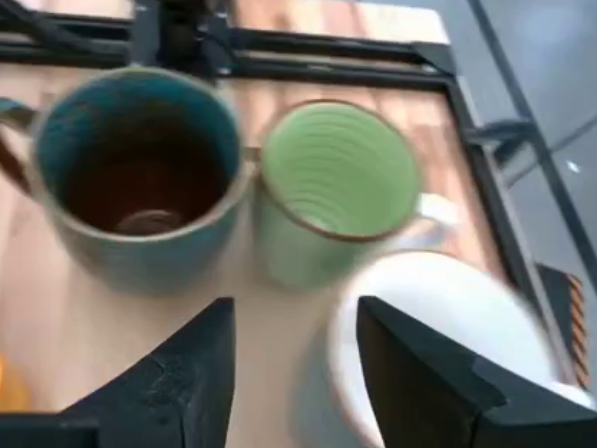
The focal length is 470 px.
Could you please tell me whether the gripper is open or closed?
It is open.
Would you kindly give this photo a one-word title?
Mugs
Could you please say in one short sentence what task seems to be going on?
The gripper seems to be reaching for a mug.
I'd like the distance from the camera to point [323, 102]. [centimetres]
25.0 cm.
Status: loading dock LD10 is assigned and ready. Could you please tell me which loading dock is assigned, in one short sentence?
The assigned loading dock is LD10.
